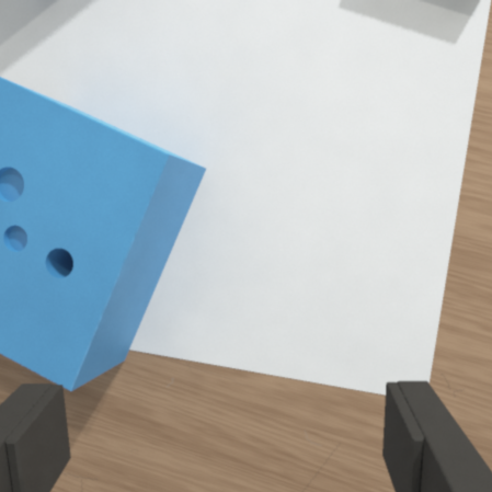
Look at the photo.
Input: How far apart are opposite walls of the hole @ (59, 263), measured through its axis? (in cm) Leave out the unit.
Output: 1.2
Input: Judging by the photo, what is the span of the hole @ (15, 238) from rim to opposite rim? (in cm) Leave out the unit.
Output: 1.0
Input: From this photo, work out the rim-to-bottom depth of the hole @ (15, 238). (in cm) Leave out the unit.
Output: 0.3
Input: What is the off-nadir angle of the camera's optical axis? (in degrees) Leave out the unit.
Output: 12
